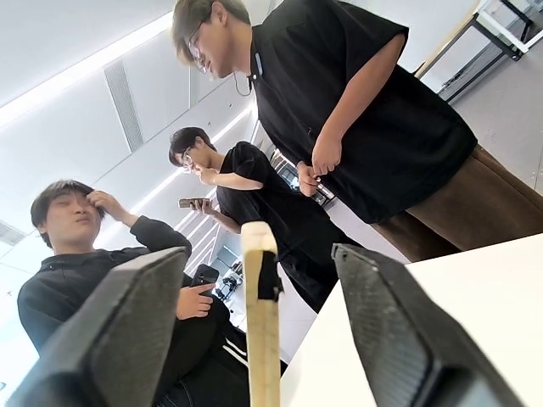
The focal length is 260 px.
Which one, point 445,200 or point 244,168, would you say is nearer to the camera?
point 445,200

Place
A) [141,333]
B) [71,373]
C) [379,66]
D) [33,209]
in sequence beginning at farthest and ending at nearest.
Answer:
[33,209]
[379,66]
[141,333]
[71,373]

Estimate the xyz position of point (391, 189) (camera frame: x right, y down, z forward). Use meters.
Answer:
(0.342, -0.087, 0.720)

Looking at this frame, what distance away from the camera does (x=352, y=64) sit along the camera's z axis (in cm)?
63.7

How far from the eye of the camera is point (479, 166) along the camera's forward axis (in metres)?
0.67

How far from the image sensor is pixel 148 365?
0.238 feet

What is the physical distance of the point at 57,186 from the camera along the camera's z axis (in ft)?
3.10

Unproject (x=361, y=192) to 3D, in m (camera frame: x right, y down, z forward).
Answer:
(0.282, -0.086, 0.782)

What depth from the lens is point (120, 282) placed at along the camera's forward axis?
0.07 meters

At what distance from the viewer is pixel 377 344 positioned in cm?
7.1

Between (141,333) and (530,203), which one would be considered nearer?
(141,333)

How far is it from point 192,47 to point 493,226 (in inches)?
40.06

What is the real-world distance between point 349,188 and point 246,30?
0.60m

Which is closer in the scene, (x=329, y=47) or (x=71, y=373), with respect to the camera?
(x=71, y=373)

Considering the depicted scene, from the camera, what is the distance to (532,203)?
63.8cm

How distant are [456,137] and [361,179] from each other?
0.24 m

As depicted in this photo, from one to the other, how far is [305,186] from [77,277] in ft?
2.66

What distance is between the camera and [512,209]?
0.64m

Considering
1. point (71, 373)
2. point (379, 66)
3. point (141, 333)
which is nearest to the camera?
point (71, 373)

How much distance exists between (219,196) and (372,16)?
2.880 ft

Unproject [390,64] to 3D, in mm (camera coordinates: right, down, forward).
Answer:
(298, -381, 631)

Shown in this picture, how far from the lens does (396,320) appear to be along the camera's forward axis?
0.06 m

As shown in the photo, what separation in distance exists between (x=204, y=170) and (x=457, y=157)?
879mm
